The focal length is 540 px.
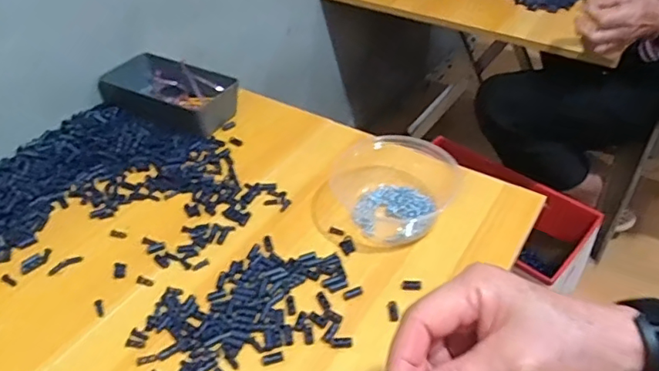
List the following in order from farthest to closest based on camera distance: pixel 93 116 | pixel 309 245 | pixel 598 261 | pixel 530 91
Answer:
pixel 598 261, pixel 530 91, pixel 93 116, pixel 309 245

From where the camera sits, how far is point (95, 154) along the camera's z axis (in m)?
0.682

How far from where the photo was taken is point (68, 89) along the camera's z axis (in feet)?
2.408

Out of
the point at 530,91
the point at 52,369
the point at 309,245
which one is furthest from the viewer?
the point at 530,91

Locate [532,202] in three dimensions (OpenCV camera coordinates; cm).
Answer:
(23.4, 1.9, 61.0)

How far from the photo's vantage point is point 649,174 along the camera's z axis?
130.8 cm

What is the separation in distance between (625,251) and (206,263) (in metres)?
0.965

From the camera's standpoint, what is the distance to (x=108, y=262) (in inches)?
22.30

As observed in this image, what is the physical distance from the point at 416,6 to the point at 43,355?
0.828 m

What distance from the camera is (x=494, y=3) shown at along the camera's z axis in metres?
1.002

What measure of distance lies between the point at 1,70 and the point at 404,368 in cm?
62.9

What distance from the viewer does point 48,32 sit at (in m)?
0.694

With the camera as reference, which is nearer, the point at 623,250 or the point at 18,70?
the point at 18,70

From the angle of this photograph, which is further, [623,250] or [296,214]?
[623,250]

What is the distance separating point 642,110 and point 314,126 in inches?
24.86

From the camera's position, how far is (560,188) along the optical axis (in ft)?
3.511

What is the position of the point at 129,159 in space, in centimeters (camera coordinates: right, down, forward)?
(-24.7, -3.4, 68.4)

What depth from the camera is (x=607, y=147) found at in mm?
1011

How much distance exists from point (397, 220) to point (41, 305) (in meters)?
0.355

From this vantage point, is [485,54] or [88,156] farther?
[485,54]

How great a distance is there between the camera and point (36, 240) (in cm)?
59.7

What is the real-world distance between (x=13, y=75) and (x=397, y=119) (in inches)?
47.96

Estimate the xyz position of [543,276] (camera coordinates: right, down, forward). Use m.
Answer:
(0.353, 0.149, 0.877)
